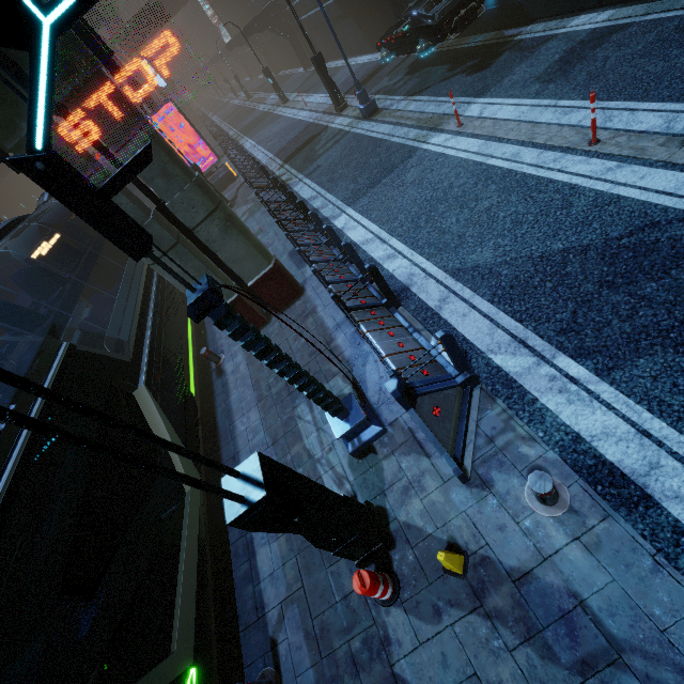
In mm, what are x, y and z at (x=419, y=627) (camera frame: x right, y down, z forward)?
(882, 3256, 3895)

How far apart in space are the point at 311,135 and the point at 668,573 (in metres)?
19.8

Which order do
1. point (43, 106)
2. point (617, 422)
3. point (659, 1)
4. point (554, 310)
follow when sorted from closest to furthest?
point (43, 106) < point (617, 422) < point (554, 310) < point (659, 1)

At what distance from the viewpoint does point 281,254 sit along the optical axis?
11.4 meters

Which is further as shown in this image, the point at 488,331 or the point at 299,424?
the point at 299,424

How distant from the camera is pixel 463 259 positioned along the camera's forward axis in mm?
6848

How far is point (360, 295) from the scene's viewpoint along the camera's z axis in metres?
7.14

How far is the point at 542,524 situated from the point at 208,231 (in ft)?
25.4

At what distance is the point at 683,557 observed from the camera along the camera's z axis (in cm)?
317

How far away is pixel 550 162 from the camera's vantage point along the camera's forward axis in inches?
279

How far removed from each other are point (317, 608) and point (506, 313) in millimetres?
5146

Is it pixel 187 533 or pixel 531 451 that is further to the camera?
pixel 187 533

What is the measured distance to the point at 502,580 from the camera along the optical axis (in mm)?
3746

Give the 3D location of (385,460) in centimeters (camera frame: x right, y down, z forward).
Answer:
(67, 182, 528)

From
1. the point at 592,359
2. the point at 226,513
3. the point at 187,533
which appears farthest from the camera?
the point at 187,533

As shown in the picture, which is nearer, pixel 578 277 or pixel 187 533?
pixel 578 277

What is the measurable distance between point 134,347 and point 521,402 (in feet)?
25.1

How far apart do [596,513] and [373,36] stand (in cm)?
2510

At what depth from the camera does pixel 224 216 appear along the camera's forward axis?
743 cm

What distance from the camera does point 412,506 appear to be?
4.69m

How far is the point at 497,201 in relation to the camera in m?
7.29

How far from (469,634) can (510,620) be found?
18.0 inches

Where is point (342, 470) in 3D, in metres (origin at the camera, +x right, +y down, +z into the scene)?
(0.01, 2.10, 5.57)
